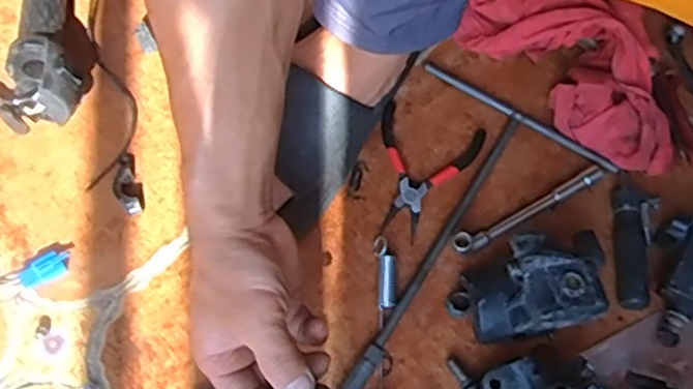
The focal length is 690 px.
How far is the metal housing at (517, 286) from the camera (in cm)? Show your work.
Edge pixels: (446, 305), (601, 282)
Physical span across the line of sight ≈ 11.1 cm
Span in the image = √((601 − 446)² + (305 − 282)²) = 157 px
Distance from the camera = focal length × physical span ÷ span in the image = 690 × 11.1 ÷ 157 = 48.8 cm
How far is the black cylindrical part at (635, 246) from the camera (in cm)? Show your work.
Edge pixels: (634, 187), (634, 309)
Physical span across the line of sight ≈ 9.5 cm
Span in the image = 309 − 187 = 122 px
Distance from the camera = focal length × physical span ÷ span in the image = 690 × 9.5 ÷ 122 = 53.7 cm
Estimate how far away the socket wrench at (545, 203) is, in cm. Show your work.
Edge pixels: (453, 248), (607, 172)
Physical span across the line of sight ≈ 13.4 cm
Span in the image = √((607 − 453)² + (248 − 172)²) = 172 px
Distance from the camera = focal length × physical span ÷ span in the image = 690 × 13.4 ÷ 172 = 53.8 cm
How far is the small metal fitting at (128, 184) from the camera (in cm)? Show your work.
Edge pixels: (121, 155), (138, 214)
Physical span across the line of sight ≈ 4.8 cm
Span in the image = √((138 − 121)² + (214 − 155)²) = 61 px
Distance from the camera = focal length × physical span ÷ span in the image = 690 × 4.8 ÷ 61 = 54.3 cm
